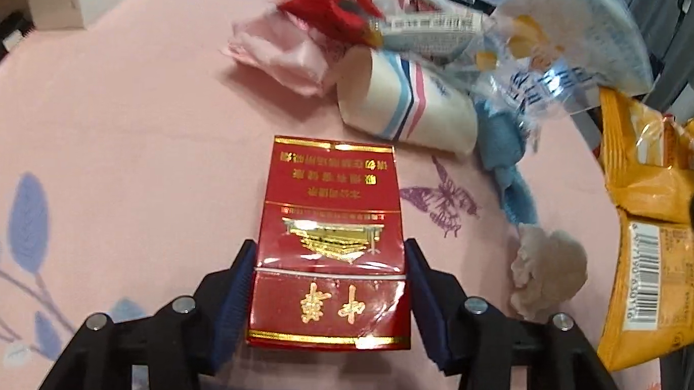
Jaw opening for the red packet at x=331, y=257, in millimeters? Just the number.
54
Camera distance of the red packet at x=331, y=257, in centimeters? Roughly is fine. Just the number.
11
